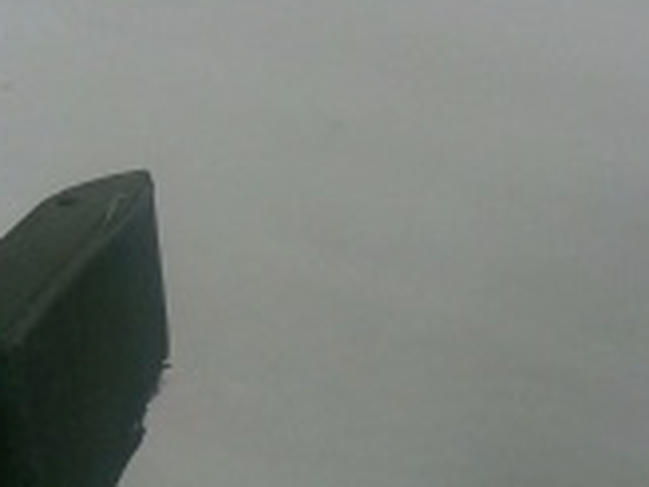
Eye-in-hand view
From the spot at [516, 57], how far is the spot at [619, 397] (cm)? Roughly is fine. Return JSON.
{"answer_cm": 8}
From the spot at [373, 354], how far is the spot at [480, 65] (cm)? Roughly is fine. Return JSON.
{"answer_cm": 7}
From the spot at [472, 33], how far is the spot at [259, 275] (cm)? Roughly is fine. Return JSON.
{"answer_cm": 7}
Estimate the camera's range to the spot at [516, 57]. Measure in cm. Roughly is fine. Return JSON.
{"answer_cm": 18}
